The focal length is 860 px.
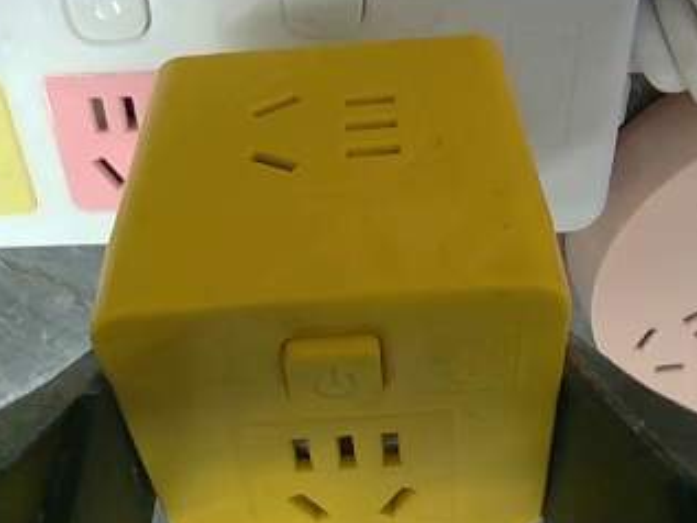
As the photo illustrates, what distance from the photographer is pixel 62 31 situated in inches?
6.52

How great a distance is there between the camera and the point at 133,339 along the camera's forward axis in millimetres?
106

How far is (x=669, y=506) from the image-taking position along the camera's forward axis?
0.079 metres

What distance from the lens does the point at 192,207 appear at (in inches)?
4.54

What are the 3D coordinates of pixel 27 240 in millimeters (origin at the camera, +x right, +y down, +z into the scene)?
(-74, -5, 198)

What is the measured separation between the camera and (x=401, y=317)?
105mm

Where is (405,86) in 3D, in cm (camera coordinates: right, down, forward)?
(0.9, -2.7, 13.0)

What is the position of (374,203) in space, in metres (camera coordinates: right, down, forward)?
(0.003, -0.008, 0.113)

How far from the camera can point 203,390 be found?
11.2cm

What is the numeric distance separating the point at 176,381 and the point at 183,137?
37 mm

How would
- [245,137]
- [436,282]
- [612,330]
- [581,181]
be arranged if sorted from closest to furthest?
[436,282]
[245,137]
[581,181]
[612,330]

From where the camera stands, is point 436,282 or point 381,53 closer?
point 436,282

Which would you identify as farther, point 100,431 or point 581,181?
point 581,181

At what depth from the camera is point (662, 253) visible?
0.203 metres

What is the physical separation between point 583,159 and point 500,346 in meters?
0.090

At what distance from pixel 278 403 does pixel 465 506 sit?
37mm

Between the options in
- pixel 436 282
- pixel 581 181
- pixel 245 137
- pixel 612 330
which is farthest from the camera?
pixel 612 330

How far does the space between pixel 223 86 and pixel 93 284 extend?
0.422 feet

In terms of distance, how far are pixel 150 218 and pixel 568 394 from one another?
6.0cm

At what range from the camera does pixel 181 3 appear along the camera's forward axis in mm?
162

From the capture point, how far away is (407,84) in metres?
0.130

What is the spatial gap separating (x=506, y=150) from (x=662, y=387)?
13.9 centimetres

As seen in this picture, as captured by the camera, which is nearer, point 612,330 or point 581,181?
point 581,181
